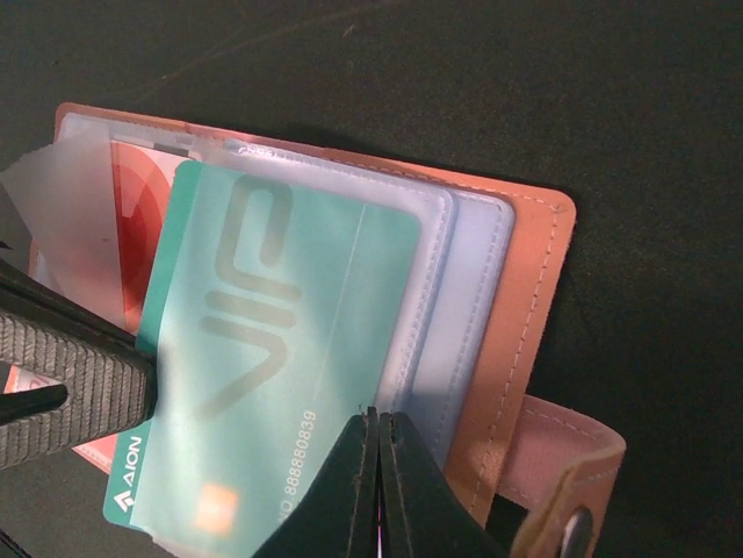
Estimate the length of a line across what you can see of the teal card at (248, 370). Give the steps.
Actual span ≈ 5.5 cm
Edge pixels: (139, 344), (372, 400)
Span in pixels = √((372 - 139)² + (400 - 344)²) = 240 px
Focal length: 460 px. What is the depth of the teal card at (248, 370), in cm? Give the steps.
Distance = focal length × actual span / span in pixels = 460 × 5.5 / 240 = 10.5 cm
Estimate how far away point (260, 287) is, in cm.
10.0
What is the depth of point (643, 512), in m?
0.08
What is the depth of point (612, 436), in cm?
8.5
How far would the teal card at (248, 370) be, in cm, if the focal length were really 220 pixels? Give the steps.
Distance = focal length × actual span / span in pixels = 220 × 5.5 / 240 = 5.0 cm
